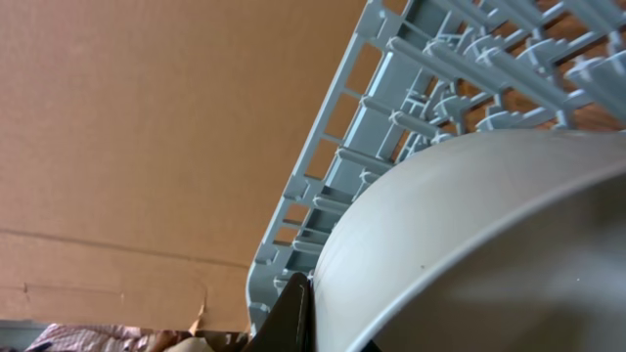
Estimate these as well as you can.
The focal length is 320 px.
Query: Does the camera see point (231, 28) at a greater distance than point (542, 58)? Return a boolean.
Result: true
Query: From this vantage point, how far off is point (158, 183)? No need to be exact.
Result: 0.41 m from the camera.
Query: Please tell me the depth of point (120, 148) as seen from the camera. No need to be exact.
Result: Looks like 0.38 m.
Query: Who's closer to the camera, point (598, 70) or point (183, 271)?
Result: It's point (598, 70).
